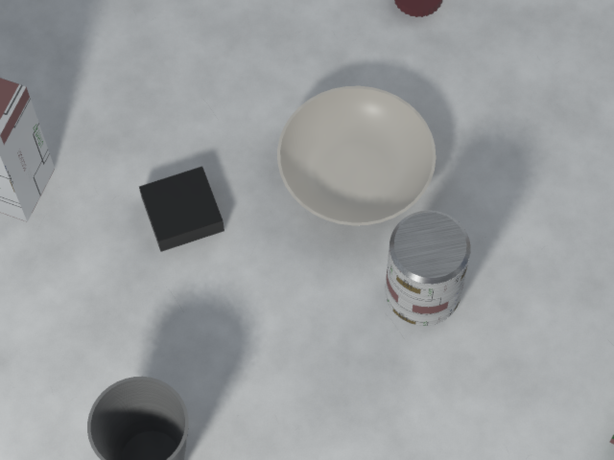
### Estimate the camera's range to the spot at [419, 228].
1.36 metres

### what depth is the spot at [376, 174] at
1.50 metres

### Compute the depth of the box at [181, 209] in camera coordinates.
1.46 metres

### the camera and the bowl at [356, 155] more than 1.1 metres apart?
yes

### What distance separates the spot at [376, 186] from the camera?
1.50 metres

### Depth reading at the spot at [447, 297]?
1.38 metres

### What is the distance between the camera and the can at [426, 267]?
1.34 metres

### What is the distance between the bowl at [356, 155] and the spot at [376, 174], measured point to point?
0.03 metres

